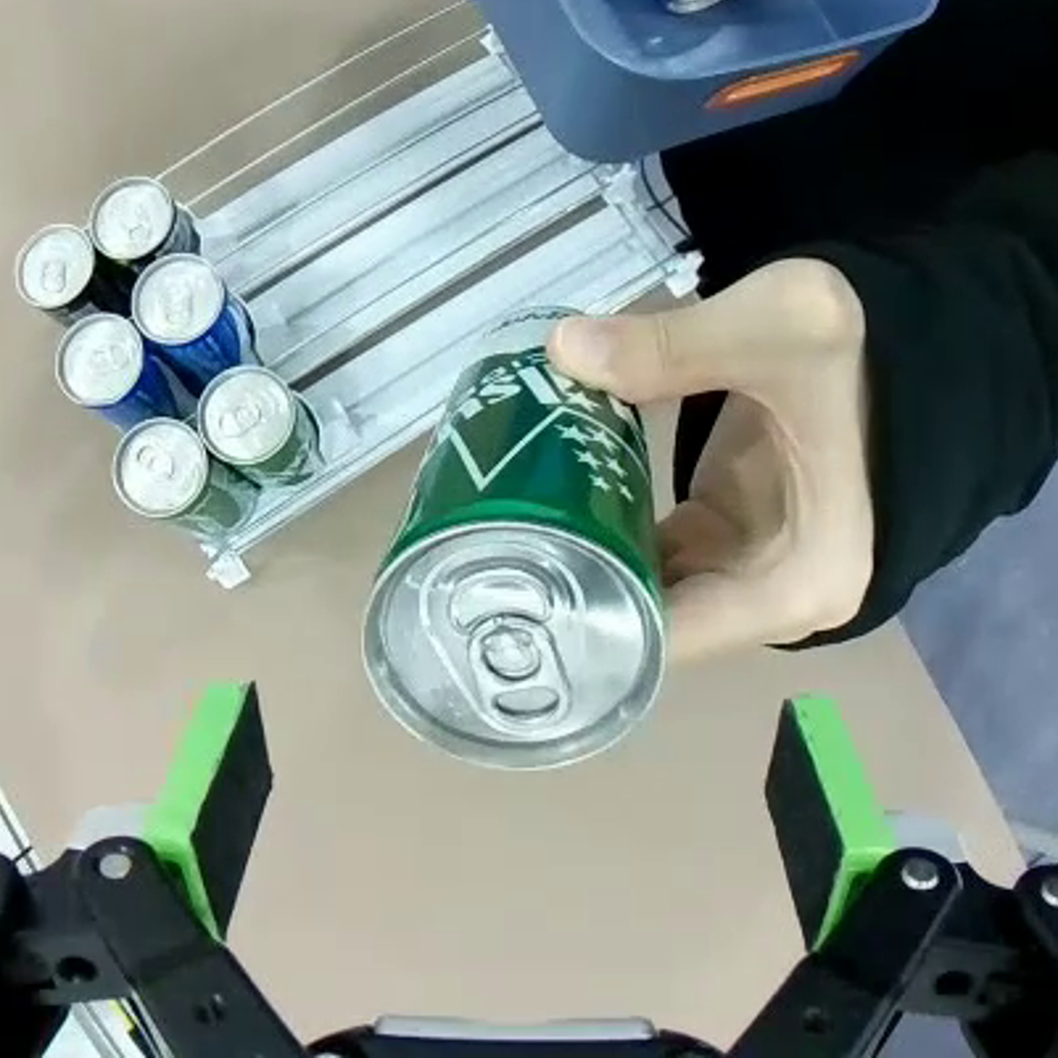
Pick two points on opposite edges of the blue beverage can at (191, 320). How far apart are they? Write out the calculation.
Physical size ≈ 4.9 cm
Opposite edges: (155, 347), (230, 293)
Apparent size = √((230 − 155)² + (347 − 293)²) = 92 px
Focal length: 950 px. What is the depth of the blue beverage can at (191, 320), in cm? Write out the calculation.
Distance from the camera = focal length × physical size / apparent size = 950 × 4.9 / 92 = 50.6 cm
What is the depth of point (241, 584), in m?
0.595
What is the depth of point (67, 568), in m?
0.597
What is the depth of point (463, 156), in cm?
64.9
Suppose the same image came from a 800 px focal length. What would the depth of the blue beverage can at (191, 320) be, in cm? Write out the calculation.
Distance from the camera = focal length × physical size / apparent size = 800 × 4.9 / 92 = 42.6 cm
